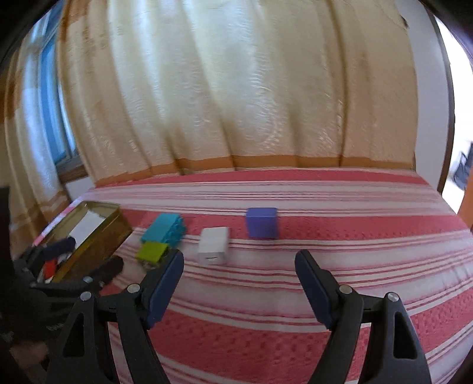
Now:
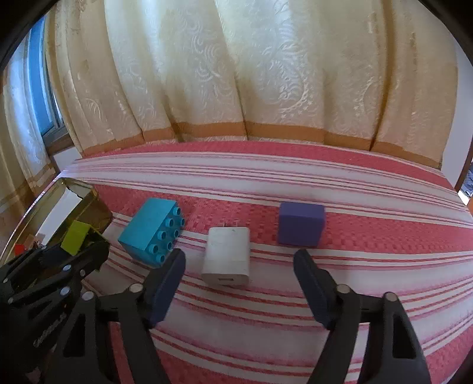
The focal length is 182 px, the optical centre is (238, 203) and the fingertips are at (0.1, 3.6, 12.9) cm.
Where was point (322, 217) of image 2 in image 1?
[276, 216]
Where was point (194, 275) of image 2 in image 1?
[194, 260]
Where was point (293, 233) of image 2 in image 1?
[257, 229]
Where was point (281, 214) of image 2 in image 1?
[247, 216]
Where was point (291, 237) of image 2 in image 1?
[257, 232]
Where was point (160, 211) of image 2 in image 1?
[168, 222]
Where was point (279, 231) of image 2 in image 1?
[248, 229]
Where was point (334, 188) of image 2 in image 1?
[298, 199]
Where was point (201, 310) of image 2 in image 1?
[203, 282]
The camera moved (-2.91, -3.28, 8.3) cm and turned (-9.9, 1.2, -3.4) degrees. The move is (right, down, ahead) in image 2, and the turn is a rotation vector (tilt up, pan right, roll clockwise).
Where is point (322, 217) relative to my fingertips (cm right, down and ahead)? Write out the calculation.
In image 1: (276, 216)
Lens distortion: too large to triangulate
Estimated depth ≈ 13.4 cm
Right of the camera ≈ 6.7 cm
Down from the camera ≈ 1.2 cm
From the fingertips = (right, down, depth) − fingertips = (6.7, 1.2, 13.4) − (0.1, 3.6, 12.9) = (6.6, -2.4, 0.5) cm
If I closed now, would that point be between the fingertips? no
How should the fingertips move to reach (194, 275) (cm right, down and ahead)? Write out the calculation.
In image 1: (194, 260)
Lens distortion: small
Corrected for the turn = (194, 260) rotated by (9.9, -1.2, 3.4) degrees = (189, 224)
Shift in y = 224 − 275 = -51 px
Pixels from centre = 224 − 203 = 21 px
Depth = (focal length × move down − pixels from centre × move ahead) / shift = (182 × (-3.28) − 21 × 8.3) / (-51) = (-596.96 − 174.3) / (-51) = -771.26 / (-51) = 15.1 cm
Right of the camera ≈ -4.0 cm
Down from the camera ≈ 6.5 cm
From the fingertips = (right, down, depth) − fingertips = (-4.0, 6.5, 15.1) − (0.1, 3.6, 12.9) = (-4.1, 2.9, 2.2) cm
If I closed now, would that point be between the fingertips? no
